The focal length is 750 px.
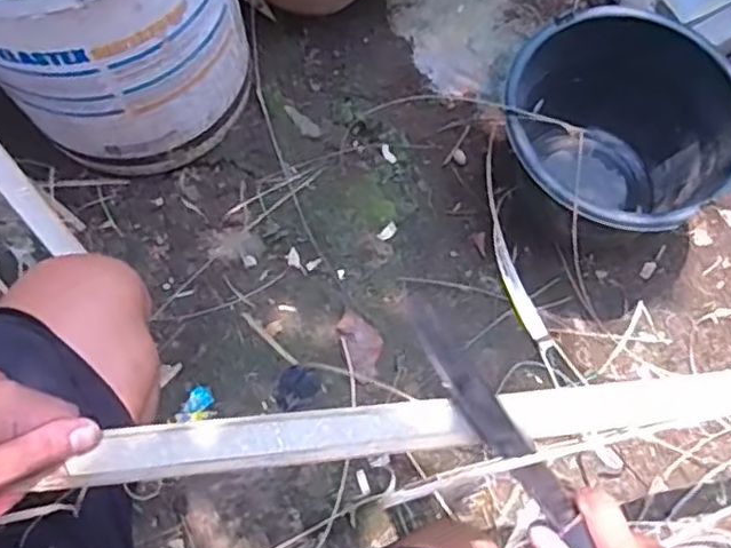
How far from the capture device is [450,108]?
103.4 cm

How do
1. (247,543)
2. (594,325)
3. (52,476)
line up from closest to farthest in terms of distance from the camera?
1. (52,476)
2. (247,543)
3. (594,325)

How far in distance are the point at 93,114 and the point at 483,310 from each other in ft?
1.631

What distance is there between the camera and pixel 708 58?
32.61 inches

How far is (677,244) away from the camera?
0.981m

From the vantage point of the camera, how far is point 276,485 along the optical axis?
2.777 feet

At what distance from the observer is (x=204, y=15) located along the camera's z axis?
769mm

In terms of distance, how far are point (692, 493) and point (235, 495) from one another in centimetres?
52.3

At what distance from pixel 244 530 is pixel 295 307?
257mm

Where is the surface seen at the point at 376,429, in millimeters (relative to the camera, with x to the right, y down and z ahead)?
(8, 102, 498)

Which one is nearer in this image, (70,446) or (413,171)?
(70,446)

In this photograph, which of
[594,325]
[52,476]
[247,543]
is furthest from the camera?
[594,325]

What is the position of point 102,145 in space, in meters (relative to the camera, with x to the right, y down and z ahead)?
(-0.291, -0.143, 0.861)

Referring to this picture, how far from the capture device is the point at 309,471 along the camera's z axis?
855 mm

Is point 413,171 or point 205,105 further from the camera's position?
point 413,171

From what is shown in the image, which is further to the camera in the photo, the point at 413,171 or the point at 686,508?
the point at 413,171

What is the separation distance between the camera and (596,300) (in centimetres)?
95.4

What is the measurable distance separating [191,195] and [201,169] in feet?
0.112

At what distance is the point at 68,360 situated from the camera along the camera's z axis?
60.4cm

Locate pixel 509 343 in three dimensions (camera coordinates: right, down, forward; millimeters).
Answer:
(178, 86, 919)

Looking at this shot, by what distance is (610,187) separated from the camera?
1.001m

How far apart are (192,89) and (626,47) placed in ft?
1.644

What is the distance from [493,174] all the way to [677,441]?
0.415m
